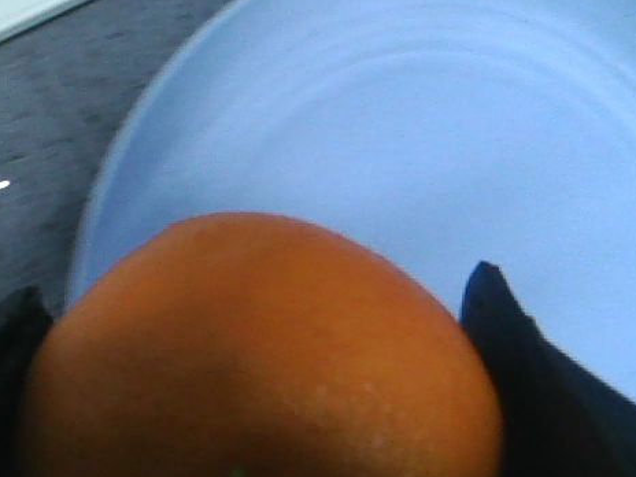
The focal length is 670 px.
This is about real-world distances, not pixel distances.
Straight-line distance, pixel (498, 18) to pixel (372, 392): 7 inches.
Given pixel (89, 273) and pixel (15, 383), the farther one from the lens is pixel (89, 273).
Measured from the camera, the farther of pixel (455, 451) and pixel (498, 18) is pixel (498, 18).
In this image, the depth of pixel (60, 125) is roughly 9 inches.
In camera coordinates, pixel (507, 374) has a depth of 4 inches.
The camera is separated from pixel (372, 392) by 3 inches.
